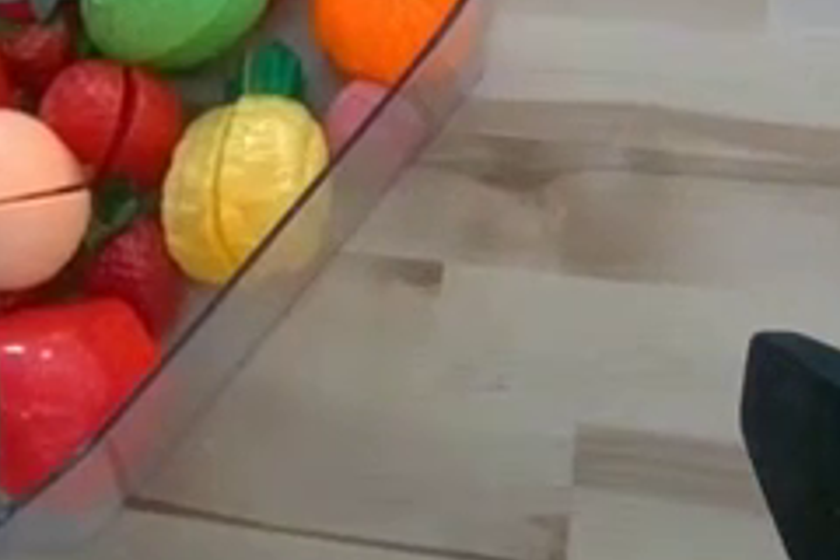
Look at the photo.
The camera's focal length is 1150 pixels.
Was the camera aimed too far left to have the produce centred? no
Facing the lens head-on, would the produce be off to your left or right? right
